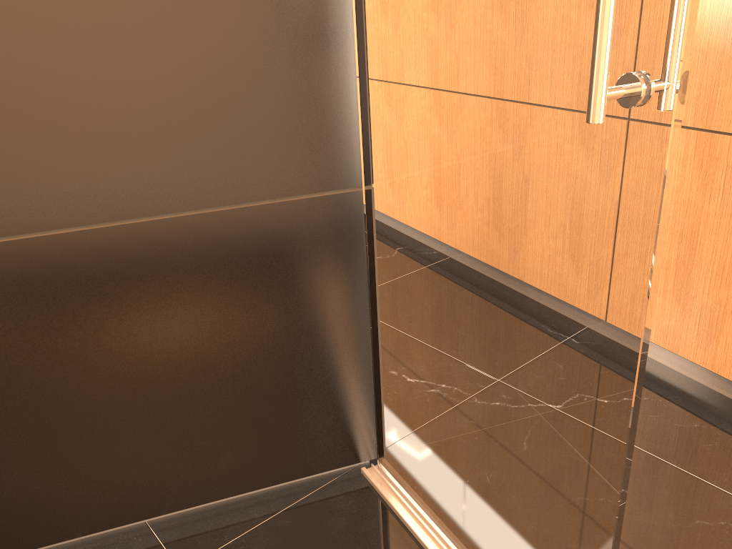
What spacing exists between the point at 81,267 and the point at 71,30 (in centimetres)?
53

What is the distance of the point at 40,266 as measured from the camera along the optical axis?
1463 mm

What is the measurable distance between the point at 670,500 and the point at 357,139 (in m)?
1.37

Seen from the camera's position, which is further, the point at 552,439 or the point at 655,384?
the point at 655,384

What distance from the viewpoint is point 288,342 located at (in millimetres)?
1745

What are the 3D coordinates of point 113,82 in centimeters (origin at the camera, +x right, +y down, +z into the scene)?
(-55, -42, 137)

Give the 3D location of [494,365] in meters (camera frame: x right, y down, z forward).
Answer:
(0.27, 0.19, 1.31)

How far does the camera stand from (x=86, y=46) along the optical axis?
4.37 ft

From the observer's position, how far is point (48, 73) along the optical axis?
4.35 ft

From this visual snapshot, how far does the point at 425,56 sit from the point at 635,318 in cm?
66

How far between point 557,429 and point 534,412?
0.20 ft

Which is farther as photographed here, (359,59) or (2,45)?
(359,59)

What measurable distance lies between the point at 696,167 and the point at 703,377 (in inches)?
31.1

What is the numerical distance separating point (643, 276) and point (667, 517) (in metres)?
1.19

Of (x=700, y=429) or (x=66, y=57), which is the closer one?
(x=66, y=57)

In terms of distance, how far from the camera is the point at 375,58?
143 centimetres

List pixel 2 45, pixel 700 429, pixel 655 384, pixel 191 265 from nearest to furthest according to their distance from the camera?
1. pixel 2 45
2. pixel 191 265
3. pixel 700 429
4. pixel 655 384

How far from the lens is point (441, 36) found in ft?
3.96

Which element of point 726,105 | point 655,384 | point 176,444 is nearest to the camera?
point 176,444

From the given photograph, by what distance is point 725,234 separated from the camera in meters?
2.09

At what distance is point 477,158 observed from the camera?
120 centimetres

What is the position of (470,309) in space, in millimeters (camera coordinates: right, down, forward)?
(220, 75, 1340)

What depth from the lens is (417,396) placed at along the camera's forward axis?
1646 mm
